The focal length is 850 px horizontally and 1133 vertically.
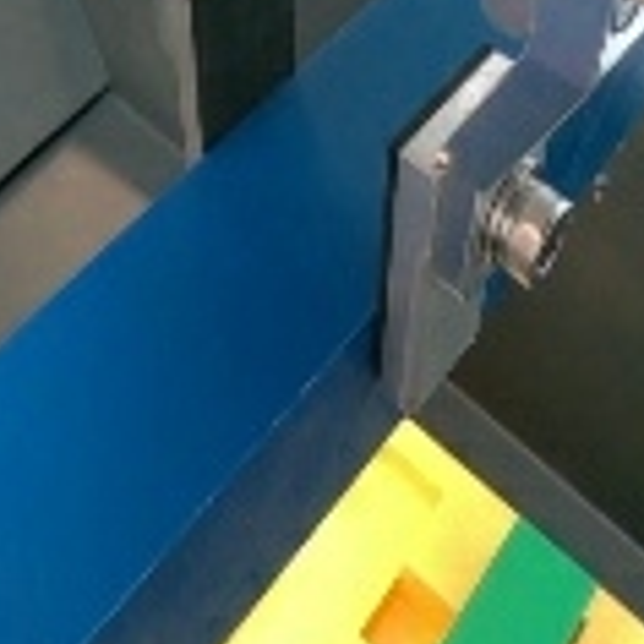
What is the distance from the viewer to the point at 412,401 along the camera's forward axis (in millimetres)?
146

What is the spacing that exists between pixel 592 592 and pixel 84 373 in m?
0.255

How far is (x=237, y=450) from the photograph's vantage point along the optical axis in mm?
125

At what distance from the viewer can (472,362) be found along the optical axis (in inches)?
17.97

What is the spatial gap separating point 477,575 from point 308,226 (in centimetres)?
24.4

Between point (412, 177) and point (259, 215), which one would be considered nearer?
point (412, 177)

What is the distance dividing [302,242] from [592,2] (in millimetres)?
52

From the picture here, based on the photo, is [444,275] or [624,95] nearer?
[444,275]

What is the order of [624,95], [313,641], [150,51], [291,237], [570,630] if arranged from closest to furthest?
[291,237]
[624,95]
[570,630]
[313,641]
[150,51]

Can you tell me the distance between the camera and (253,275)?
0.143 metres

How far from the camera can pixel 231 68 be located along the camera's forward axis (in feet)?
0.509

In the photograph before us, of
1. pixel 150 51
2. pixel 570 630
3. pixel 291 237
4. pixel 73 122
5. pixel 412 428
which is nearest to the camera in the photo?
pixel 291 237

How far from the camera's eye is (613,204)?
13.79 inches

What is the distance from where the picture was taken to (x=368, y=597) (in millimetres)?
363

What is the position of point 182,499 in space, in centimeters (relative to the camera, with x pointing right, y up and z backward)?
(-2.0, -1.9, -12.1)

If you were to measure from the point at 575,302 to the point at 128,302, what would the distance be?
288mm

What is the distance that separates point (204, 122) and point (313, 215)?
2.4 centimetres

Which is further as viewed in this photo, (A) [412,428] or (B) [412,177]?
(A) [412,428]

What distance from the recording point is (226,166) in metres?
0.156

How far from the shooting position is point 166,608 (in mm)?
122

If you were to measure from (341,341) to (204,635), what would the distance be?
0.043 metres

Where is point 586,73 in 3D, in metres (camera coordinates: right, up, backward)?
(0.037, 0.026, -0.126)

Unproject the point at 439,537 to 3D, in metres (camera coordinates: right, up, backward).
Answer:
(0.051, -0.071, -0.371)
